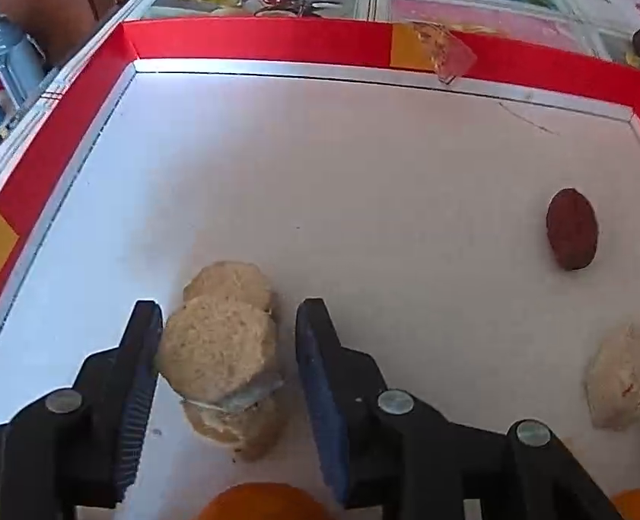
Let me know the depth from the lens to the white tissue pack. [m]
I can't see the white tissue pack here.
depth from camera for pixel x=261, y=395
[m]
0.101 meters
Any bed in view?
no
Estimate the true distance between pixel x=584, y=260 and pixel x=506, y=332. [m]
0.039 meters
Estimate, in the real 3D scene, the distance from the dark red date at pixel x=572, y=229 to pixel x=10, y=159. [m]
0.219 meters
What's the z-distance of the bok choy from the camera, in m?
The camera can't see the bok choy from here.
